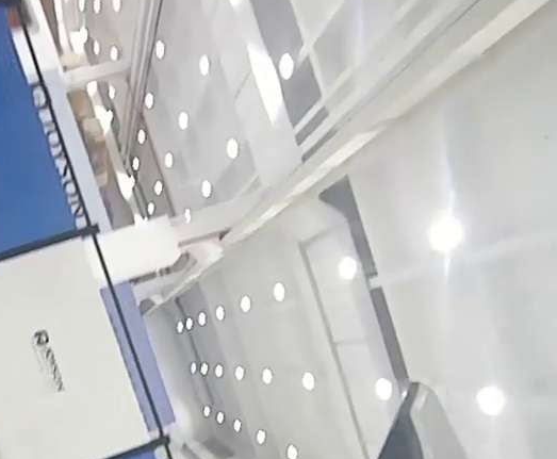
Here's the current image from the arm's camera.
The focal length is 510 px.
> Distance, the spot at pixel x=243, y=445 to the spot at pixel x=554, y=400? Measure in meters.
Around 4.403 m.
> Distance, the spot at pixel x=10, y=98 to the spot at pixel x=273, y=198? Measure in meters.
Around 3.425 m.
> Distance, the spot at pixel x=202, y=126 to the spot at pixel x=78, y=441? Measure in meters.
Around 4.995 m.
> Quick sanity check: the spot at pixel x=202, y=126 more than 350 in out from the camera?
Nope.
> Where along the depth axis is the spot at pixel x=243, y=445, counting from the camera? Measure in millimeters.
Around 7429 mm.
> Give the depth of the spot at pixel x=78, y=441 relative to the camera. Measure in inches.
Around 109.1 in.
